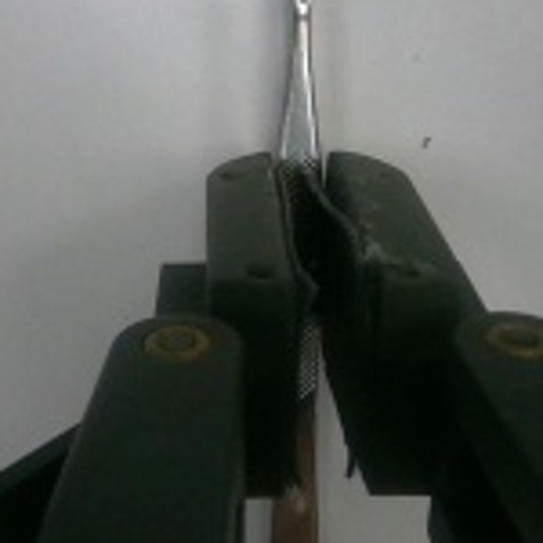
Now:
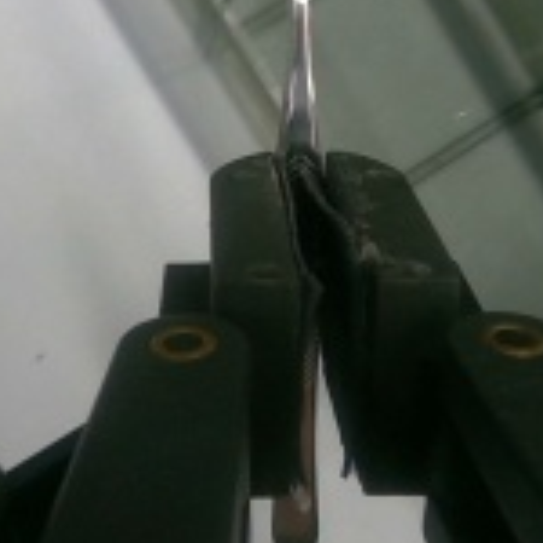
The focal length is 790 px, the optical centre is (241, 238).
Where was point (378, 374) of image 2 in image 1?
on the gripper
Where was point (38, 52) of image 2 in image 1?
out of view
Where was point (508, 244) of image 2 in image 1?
out of view
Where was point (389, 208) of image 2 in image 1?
on the gripper
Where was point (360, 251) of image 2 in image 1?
on the gripper
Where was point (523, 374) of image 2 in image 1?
on the gripper
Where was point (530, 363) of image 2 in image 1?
on the gripper
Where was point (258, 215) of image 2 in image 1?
on the gripper
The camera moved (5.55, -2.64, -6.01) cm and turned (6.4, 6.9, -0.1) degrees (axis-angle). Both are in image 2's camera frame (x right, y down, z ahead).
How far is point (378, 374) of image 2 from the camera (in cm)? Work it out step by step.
In image 1: it moves with the camera, so can't triangulate
Depth ≈ 8.0 cm
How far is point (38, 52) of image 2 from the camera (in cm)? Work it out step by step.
In image 1: out of view, so can't triangulate
Depth ≈ 17.3 cm
